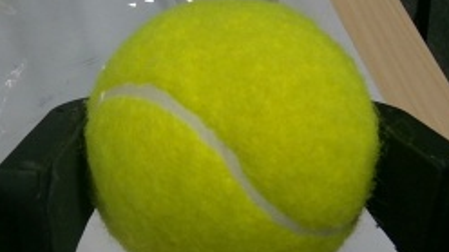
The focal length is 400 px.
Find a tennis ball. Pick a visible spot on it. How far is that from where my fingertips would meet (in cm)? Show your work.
Where the fingertips would meet: at (222, 124), depth ≈ 11.2 cm
Tennis ball: at (232, 127), depth ≈ 6.4 cm
Ahead = object depth - fingertip depth = 6.4 - 11.2 = -4.8 cm
Right of the fingertips ≈ -0.2 cm
Down from the fingertips ≈ -0.2 cm
Total distance = √(ahead² + right² + down²) = √((-4.8)² + (-0.2)² + (-0.2)²) = 4.8 cm
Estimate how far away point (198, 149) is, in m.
0.065
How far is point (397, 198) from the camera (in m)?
0.080
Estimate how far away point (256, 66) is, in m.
0.068
